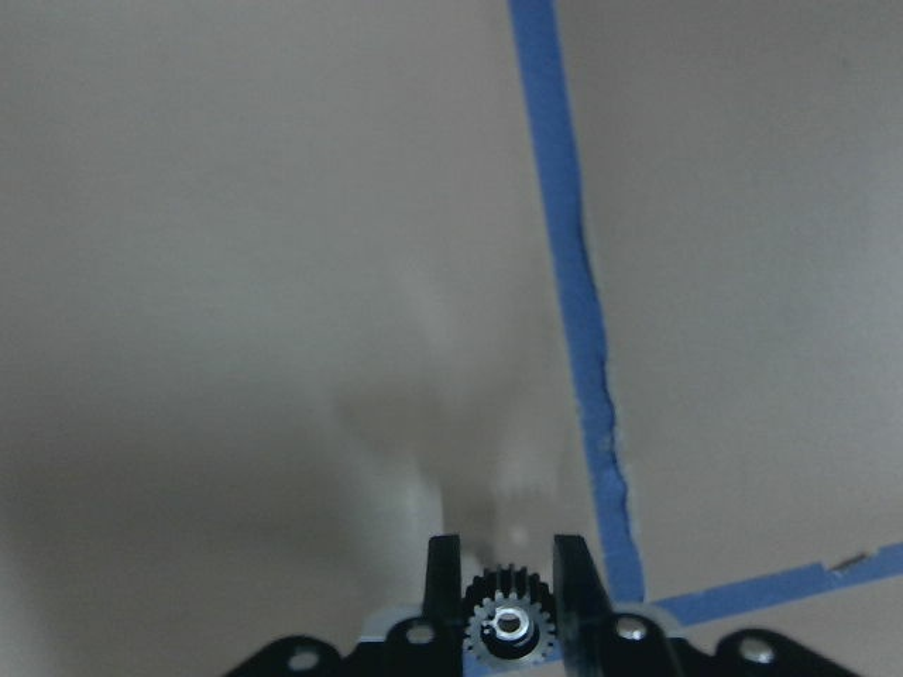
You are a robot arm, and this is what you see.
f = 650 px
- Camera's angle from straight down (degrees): 12
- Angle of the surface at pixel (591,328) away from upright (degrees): 90
